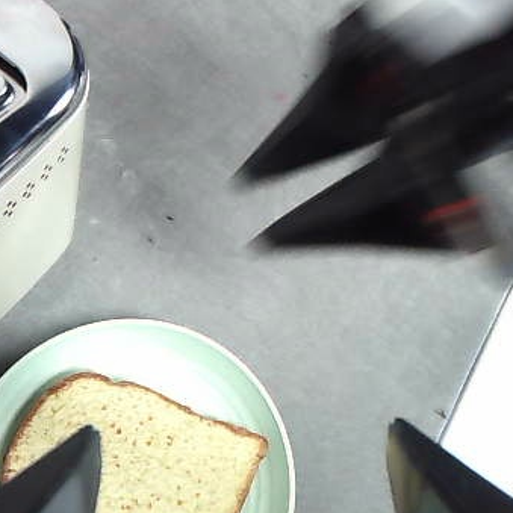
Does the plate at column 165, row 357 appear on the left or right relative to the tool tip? left
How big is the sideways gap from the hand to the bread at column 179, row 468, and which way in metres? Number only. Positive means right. -0.042
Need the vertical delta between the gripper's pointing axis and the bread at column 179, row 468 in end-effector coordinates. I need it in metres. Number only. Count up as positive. -0.190
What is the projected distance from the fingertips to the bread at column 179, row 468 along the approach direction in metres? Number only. 0.253
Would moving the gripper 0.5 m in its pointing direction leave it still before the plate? No
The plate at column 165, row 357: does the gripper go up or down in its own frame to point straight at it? down
